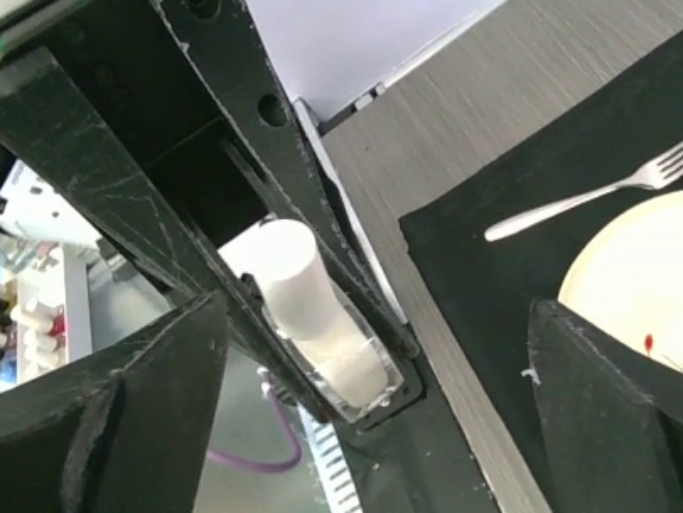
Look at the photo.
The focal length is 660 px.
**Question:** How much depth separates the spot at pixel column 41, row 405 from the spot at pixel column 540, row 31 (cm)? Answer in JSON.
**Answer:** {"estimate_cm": 55.3}

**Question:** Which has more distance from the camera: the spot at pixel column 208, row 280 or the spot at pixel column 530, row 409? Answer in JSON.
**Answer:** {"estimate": "spot at pixel column 530, row 409"}

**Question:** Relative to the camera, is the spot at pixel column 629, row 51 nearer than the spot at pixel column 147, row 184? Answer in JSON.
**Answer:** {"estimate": false}

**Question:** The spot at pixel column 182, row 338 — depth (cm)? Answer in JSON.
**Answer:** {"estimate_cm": 12.5}

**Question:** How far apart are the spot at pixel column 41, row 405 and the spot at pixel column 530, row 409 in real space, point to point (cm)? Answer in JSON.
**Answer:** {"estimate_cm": 44.4}

